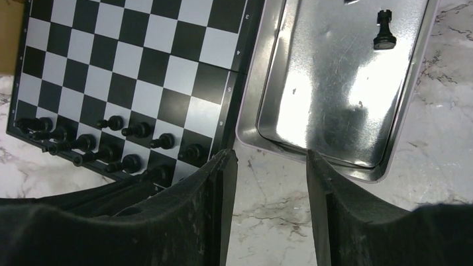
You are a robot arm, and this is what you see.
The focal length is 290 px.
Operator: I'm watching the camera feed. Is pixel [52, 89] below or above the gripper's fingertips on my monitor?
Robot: above
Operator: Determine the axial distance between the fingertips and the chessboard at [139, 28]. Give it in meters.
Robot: 0.166 m
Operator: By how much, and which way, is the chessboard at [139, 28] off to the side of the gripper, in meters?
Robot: left: 0.132 m
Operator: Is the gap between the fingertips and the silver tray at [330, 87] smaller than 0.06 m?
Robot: no
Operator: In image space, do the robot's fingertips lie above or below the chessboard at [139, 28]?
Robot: below
